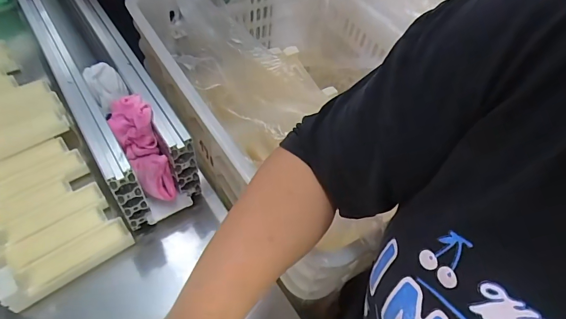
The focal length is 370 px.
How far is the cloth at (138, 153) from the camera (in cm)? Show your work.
Edges: (121, 97), (172, 200)
True span ≈ 14.2 cm
Apparent span = sqrt((172 - 121)^2 + (200 - 97)^2) = 115 px
Depth = focal length * true span / apparent span = 370 * 14.2 / 115 = 45.7 cm
